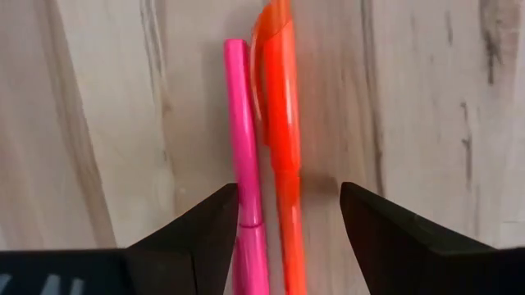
gripper close to the pink marker near (244,123): should it move right or left to line up?
Left

Hey, how would you shift the orange-red marker near (279,106) so it ends up where the pink marker near (244,123) is? Use the camera's left/right, up/down and forward/back.
Left 0.013 m / down 0.005 m / forward 0.005 m

